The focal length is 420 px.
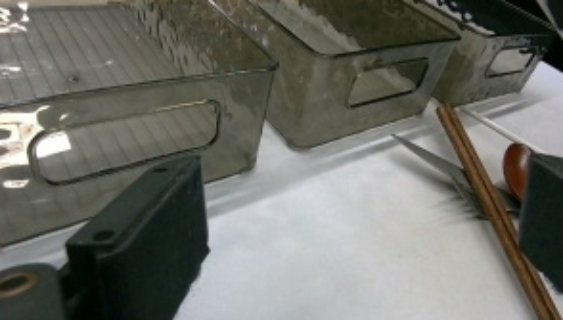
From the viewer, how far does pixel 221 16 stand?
0.263m

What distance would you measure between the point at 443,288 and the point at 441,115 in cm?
15.6

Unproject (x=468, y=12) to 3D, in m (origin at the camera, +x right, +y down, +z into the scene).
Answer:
(0.230, -0.183, 0.484)

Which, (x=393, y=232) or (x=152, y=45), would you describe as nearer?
(x=393, y=232)

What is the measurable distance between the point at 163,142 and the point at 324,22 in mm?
270

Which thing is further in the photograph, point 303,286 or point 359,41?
point 359,41

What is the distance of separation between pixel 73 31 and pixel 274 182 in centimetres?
22.4

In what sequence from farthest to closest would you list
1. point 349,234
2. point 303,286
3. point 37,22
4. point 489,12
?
point 489,12 → point 37,22 → point 349,234 → point 303,286

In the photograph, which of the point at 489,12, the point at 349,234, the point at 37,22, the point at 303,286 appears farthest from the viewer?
the point at 489,12

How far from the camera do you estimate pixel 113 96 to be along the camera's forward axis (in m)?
0.182

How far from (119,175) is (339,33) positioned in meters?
0.313

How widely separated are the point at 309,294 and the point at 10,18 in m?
0.327

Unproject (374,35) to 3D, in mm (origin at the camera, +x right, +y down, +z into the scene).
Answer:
(93, -124, 403)

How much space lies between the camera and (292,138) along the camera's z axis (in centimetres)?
29.2

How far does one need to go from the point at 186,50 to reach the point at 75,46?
0.303 feet

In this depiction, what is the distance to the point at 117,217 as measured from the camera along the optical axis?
6.6cm

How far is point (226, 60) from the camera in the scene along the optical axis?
271mm

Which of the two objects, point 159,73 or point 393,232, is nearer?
point 393,232

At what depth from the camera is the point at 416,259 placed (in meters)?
0.238

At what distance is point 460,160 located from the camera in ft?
0.976

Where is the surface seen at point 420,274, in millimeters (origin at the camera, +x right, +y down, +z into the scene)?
(79, 65, 230)

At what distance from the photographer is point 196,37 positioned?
0.981 ft

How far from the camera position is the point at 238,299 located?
0.664 feet
